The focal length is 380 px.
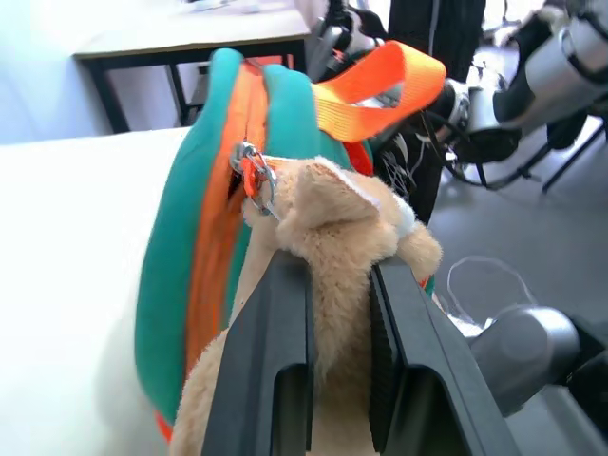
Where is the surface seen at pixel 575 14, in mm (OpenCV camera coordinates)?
(223, -177, 304)

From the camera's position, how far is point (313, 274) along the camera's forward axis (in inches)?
3.04

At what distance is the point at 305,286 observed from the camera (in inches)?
2.82

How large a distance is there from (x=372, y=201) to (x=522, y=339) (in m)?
0.398

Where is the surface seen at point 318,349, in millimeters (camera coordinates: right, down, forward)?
(3, 24, 74)

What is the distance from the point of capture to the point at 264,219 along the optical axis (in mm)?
95

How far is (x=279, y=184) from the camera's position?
9.3 cm

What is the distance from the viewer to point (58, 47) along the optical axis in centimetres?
88.2

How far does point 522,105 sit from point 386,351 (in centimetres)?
38.1

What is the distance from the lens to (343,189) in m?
0.079

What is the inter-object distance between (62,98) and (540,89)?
987 millimetres

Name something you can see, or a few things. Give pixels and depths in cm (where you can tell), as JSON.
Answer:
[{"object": "tan plush bear", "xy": [343, 229], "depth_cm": 8.1}, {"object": "metal ring", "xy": [255, 176]}]

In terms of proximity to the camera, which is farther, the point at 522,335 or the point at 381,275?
the point at 522,335

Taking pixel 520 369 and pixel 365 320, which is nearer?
pixel 365 320

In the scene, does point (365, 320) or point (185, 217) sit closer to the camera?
point (365, 320)

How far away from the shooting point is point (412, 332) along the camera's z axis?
0.064 m

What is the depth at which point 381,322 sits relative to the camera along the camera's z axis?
0.067m

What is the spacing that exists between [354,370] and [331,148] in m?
0.116
